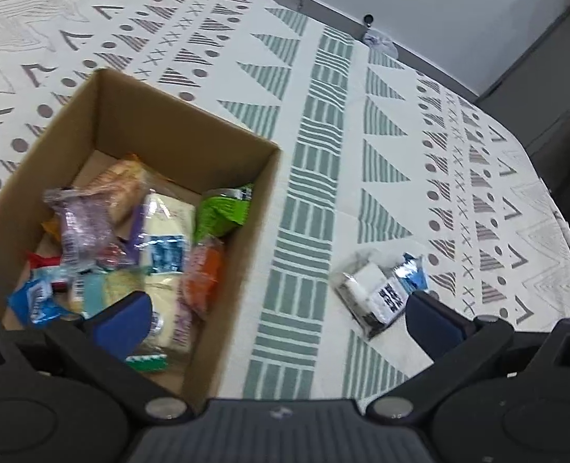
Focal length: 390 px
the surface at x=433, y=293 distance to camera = 15.8 in
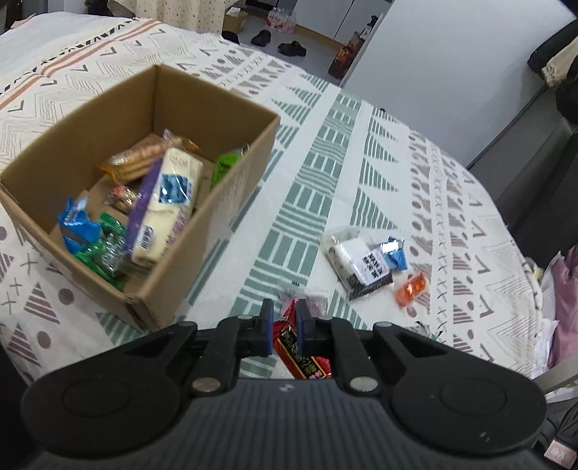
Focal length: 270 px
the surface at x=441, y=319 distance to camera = 11.4 in
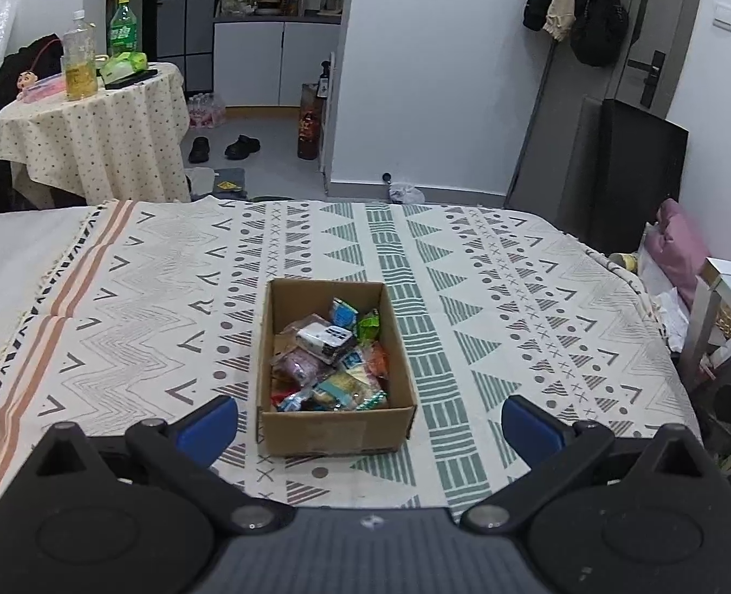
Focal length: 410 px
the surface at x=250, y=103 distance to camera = 100.1 in
